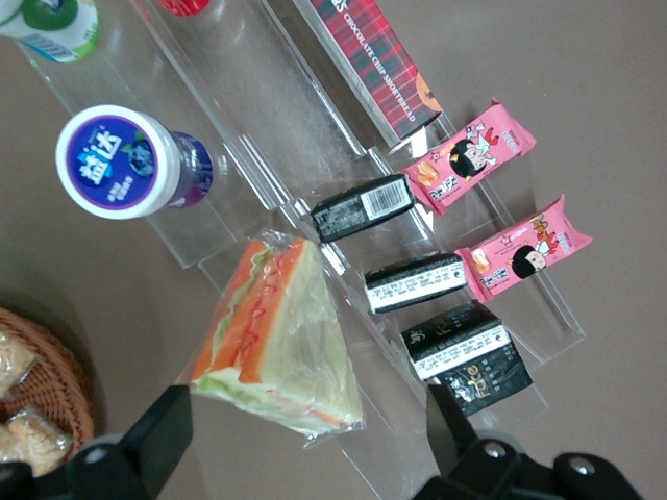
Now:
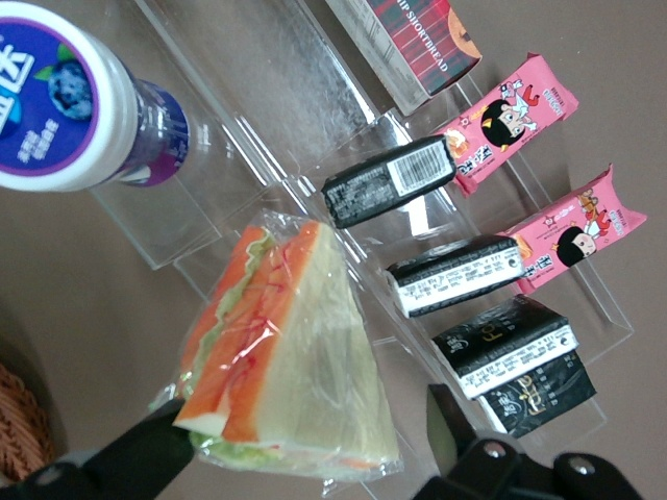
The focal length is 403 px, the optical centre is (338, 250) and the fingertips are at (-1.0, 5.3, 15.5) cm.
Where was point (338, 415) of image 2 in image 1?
[313, 378]
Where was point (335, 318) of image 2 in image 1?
[313, 311]
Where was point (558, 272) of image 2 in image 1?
[512, 282]
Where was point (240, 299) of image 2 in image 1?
[246, 295]
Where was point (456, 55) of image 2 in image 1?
[422, 109]
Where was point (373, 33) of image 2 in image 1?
[359, 88]
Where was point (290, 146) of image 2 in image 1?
[291, 174]
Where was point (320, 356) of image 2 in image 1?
[302, 338]
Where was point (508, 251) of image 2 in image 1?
[454, 265]
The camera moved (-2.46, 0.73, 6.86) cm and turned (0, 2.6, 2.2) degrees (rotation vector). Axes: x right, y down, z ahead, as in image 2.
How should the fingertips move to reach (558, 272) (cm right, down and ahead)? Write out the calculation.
Match in image 1: (512, 282)
Lens distortion: small
With the camera's turn undone = (512, 282) rotated by (0, -2.6, -2.2) degrees = (492, 275)
Parallax in x = 492 - 558 = -66 px
Pixels from centre = 492 - 338 = 154 px
Depth = (focal length · move right - pixels from centre · move ahead) / parallax = (403 · (-2.46) - 154 · 6.86) / (-66) = (-991.38 - 1056.44) / (-66) = -2047.82 / (-66) = 31.0 cm
Right of the camera = (x - centre x) · depth / focal length = (558 - 338) · 31.0 / 403 = 16.9 cm
Down from the camera = (y - centre y) · depth / focal length = (272 - 250) · 31.0 / 403 = 1.7 cm
From the fingertips = (right, down, depth) - fingertips = (16.9, 1.7, 31.0) - (-1.0, 5.3, 15.5) = (17.9, -3.6, 15.5) cm
Would the fingertips close on that exact spot? no
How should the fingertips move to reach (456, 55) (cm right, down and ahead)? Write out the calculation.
Match in image 1: (422, 109)
Lens distortion: small
With the camera's turn undone = (422, 109) rotated by (0, -2.6, -2.2) degrees = (398, 107)
Parallax in x = 398 - 456 = -58 px
Pixels from centre = 398 - 338 = 60 px
Depth = (focal length · move right - pixels from centre · move ahead) / parallax = (403 · (-2.46) - 60 · 6.86) / (-58) = (-991.38 - 411.6) / (-58) = -1402.98 / (-58) = 24.2 cm
Right of the camera ≈ 7.2 cm
Down from the camera ≈ -11.8 cm
From the fingertips = (right, down, depth) - fingertips = (7.2, -11.8, 24.2) - (-1.0, 5.3, 15.5) = (8.2, -17.1, 8.7) cm
Would the fingertips close on that exact spot? no
